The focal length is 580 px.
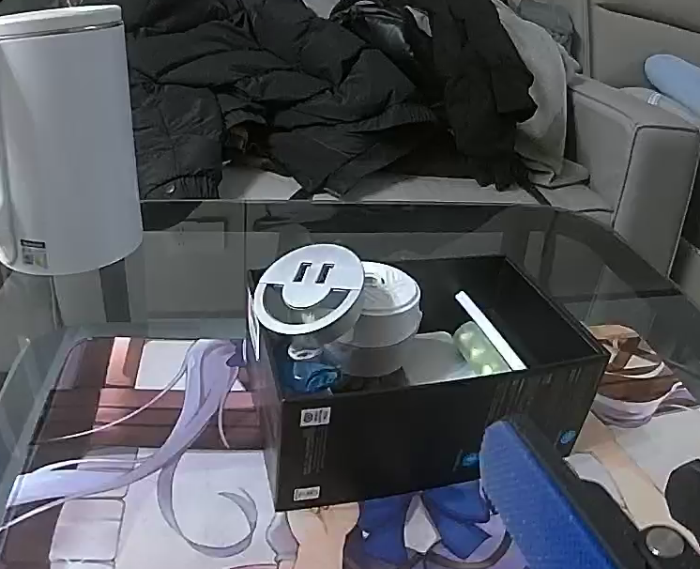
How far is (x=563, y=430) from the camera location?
297 mm

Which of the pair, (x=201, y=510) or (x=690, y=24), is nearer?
(x=201, y=510)

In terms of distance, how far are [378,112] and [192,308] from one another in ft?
1.969

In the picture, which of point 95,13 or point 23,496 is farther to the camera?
point 95,13

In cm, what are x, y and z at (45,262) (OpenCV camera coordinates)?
(-25.4, -1.7, 43.6)

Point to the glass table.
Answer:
(433, 228)

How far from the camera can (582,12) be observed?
1334 mm

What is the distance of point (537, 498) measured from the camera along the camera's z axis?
90mm

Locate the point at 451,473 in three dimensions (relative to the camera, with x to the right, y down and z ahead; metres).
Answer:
(0.055, 0.097, 0.285)

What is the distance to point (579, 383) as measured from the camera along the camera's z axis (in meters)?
0.281

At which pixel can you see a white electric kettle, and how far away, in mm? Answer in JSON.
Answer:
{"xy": [35, 144], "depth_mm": 393}

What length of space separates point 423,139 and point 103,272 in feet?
2.142

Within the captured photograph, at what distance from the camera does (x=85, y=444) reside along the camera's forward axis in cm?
28.2

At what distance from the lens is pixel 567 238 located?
2.008 feet

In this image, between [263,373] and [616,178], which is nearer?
[263,373]

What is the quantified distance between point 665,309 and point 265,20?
35.09 inches

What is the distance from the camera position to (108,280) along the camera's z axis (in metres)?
0.445

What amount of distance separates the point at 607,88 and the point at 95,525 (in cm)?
121.3

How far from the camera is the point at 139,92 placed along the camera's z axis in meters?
0.927

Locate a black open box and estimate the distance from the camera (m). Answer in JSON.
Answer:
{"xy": [433, 425], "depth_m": 0.260}
